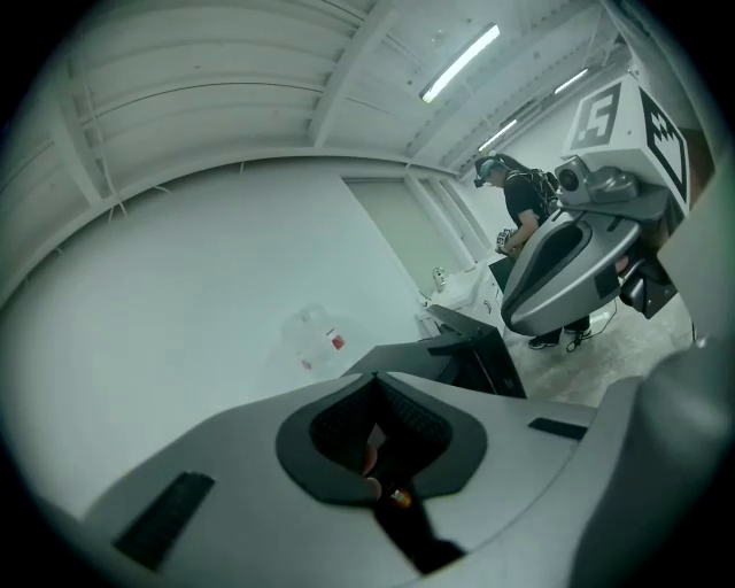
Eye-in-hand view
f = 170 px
How far is the surface at [303, 244] from where the picture was taken, in m? Digits only. Answer: 1.21
Which one is closer to the lens, the surface at [411, 337] or the surface at [504, 374], in this image? Answer: surface at [504, 374]
Distance of the surface at [260, 210] from camera < 0.8 meters? (Y/N) Answer: N
Check if the surface at [224, 364] is closer to camera than the surface at [303, 224]. (Y/N) Answer: Y
The surface at [462, 294] is how far from the camera, in m? Digits only. Answer: 1.26
